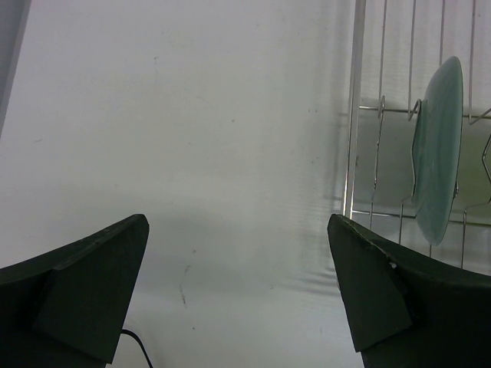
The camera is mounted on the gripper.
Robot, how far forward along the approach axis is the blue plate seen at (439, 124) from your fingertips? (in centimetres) Something like 7.0 cm.
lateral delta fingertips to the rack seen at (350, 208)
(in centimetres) Estimate: 11.5 cm right.
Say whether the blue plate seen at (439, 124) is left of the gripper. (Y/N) N.
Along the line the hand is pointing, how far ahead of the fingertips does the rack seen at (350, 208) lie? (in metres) That'd be 0.103 m.
